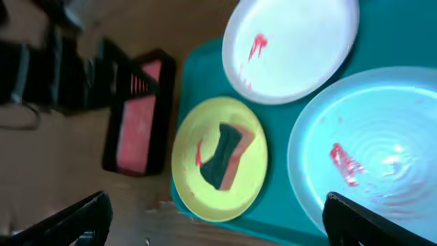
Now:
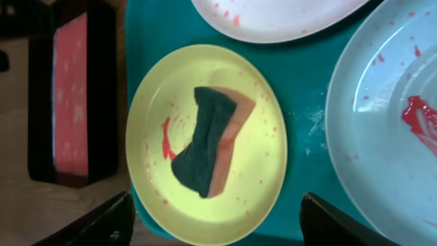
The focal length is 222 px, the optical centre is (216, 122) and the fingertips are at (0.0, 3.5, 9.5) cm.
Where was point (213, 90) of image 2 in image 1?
[229, 126]
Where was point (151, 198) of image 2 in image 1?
[183, 190]
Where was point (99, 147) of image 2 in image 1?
[154, 153]
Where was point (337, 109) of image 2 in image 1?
[296, 145]
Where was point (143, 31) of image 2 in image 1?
[193, 81]
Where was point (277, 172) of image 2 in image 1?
[261, 179]
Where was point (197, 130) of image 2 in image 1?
[218, 149]
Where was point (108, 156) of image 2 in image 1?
[158, 159]
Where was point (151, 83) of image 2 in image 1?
[193, 115]
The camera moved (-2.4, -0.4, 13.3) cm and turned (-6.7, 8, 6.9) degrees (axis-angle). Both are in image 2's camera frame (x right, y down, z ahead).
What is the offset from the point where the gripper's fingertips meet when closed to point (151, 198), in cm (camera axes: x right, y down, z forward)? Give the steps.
Same point in image 1: (183, 190)
Lens distortion: small
With the camera's turn undone = (183, 190) rotated by (6.7, -8, -6.9) degrees = (159, 169)
Parallax in y = 169 - 198 = -29 px
Pixels from centre = 169 - 122 = 47 px
Depth = (focal length * move down - pixels from centre * move ahead) / parallax = (222 * (-0.4) - 47 * 13.3) / (-29) = (-88.8 - 625.1) / (-29) = -713.9 / (-29) = 24.6 cm
Right of the camera = (x - centre x) * depth / focal length = (151 - 216) * 24.6 / 222 = -7.2 cm
Down from the camera = (y - centre y) * depth / focal length = (198 - 122) * 24.6 / 222 = 8.4 cm
Offset = (right, down, depth) - fingertips = (-7.2, 8.4, 24.6) - (0.0, 3.5, 9.5) = (-7.2, 4.9, 15.1) cm
Between the fingers? no
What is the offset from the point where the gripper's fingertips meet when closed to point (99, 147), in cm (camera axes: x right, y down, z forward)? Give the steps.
Same point in image 1: (154, 153)
Lens distortion: small
With the camera's turn undone = (154, 153) rotated by (6.7, -8, -6.9) degrees = (123, 137)
Parallax in x = 123 - 99 = 24 px
Pixels from centre = 123 - 216 = -93 px
Depth = (focal length * move right - pixels from centre * move ahead) / parallax = (222 * (-2.4) - (-93) * 13.3) / 24 = (-532.8 - (-1236.9)) / 24 = 704.1 / 24 = 29.3 cm
Right of the camera: about -15.6 cm
Down from the camera: about 3.5 cm
Offset = (right, down, depth) - fingertips = (-15.6, 3.5, 29.3) - (0.0, 3.5, 9.5) = (-15.6, 0.0, 19.8) cm
Between the fingers? no
